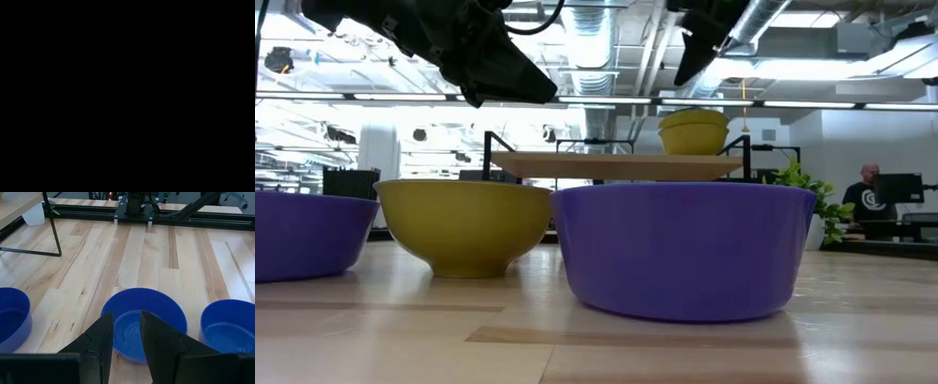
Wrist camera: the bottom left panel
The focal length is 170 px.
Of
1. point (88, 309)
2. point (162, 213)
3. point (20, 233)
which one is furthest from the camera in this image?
point (162, 213)

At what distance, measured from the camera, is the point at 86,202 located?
0.666 meters

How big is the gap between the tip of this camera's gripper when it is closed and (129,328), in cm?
18.3

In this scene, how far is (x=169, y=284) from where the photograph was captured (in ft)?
1.200

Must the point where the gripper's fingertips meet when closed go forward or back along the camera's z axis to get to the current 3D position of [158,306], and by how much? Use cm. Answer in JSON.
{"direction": "forward", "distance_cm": 18.1}

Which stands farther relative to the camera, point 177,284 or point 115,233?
point 115,233

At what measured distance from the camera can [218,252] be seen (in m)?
0.455

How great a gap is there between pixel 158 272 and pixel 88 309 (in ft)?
0.581

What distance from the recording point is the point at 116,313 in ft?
0.947

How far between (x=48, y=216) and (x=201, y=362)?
26.47 inches

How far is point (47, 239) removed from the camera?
19.10 inches

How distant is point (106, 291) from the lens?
34.5 cm

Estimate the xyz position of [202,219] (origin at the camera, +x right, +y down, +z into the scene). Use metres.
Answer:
(0.227, -0.209, 0.547)

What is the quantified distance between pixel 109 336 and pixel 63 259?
0.387 m

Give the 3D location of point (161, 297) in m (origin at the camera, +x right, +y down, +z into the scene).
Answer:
(0.054, 0.016, 0.282)

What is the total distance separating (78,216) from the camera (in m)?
0.578

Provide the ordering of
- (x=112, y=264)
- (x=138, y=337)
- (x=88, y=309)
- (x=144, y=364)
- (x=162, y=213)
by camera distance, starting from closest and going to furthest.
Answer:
(x=144, y=364) < (x=138, y=337) < (x=88, y=309) < (x=112, y=264) < (x=162, y=213)

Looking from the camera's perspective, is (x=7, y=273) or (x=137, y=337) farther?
(x=7, y=273)

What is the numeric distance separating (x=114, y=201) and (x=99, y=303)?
521mm

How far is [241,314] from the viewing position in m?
0.282

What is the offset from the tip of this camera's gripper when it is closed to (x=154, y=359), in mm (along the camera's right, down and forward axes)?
(12, 14, -28)

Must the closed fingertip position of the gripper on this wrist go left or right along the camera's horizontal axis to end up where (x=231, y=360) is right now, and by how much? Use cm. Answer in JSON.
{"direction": "right", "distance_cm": 2.2}

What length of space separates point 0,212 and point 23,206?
0.122 ft

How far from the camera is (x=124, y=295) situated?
0.941ft

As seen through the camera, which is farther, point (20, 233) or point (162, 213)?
point (162, 213)

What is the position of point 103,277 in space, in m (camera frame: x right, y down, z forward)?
(-0.052, -0.023, 0.375)

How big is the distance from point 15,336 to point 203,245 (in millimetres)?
471
